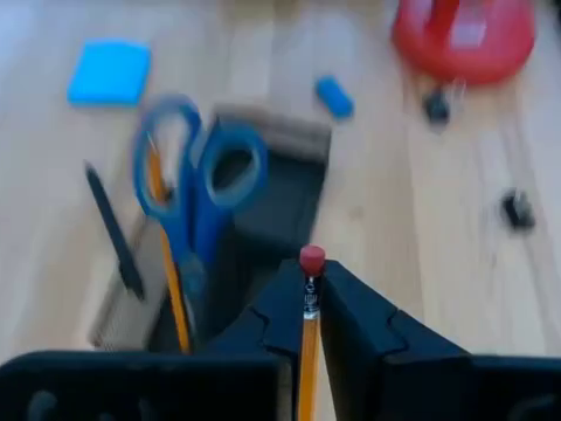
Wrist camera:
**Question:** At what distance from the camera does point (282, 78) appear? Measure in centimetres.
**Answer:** 40.4cm.

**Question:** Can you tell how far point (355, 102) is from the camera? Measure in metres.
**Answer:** 0.393m.

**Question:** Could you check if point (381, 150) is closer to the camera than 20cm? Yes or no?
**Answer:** No.

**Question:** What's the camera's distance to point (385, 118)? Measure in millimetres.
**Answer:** 385mm.

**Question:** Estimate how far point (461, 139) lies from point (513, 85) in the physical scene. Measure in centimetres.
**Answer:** 9.7cm.

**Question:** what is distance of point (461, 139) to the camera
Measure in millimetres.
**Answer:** 375mm.

